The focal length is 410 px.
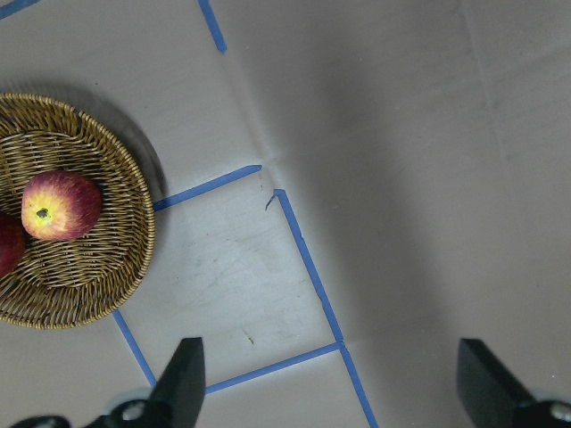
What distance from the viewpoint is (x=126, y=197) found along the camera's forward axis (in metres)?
0.451

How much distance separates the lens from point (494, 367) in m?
0.124

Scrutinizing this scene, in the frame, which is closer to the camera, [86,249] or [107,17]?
[107,17]

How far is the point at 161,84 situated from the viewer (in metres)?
0.428

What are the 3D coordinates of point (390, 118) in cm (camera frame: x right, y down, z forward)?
(10.7, -10.1, 43.6)

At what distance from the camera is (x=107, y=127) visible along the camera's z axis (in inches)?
17.26

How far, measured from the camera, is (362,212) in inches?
18.13

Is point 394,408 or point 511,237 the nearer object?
point 511,237

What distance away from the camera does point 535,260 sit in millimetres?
473

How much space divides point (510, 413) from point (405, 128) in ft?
1.195

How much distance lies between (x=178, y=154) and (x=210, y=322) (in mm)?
201

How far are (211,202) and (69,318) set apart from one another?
0.209 m

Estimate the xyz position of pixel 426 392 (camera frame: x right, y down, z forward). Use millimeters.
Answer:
(172, 225, 515)

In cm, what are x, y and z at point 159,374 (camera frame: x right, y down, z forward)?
(-16.1, 19.9, 50.9)

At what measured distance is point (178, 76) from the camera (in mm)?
426

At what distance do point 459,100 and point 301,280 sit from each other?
0.260 meters

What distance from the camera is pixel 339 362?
0.506 meters

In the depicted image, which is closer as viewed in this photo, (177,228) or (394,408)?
(177,228)

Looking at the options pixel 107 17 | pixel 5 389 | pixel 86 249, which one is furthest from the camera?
pixel 5 389

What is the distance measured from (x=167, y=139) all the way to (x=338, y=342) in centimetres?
30.8

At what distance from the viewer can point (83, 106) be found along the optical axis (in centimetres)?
43.3

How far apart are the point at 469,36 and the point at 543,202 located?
20.0 cm

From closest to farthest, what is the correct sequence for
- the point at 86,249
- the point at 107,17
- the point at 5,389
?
the point at 107,17
the point at 86,249
the point at 5,389
